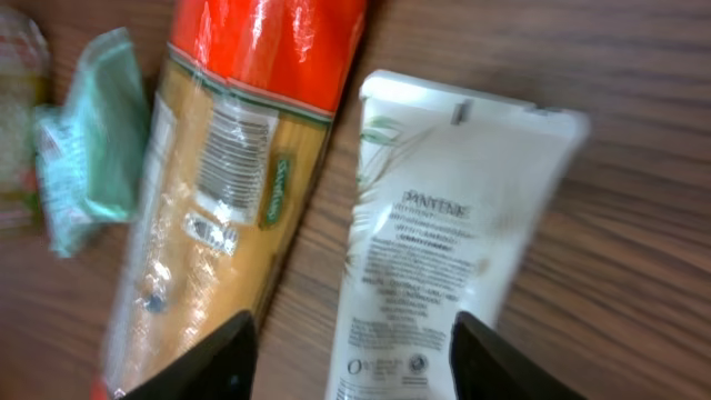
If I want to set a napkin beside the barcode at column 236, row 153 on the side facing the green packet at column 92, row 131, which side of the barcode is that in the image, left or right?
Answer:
Left
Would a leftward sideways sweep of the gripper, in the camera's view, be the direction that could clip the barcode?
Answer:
Yes
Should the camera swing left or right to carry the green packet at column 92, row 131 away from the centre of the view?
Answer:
Right
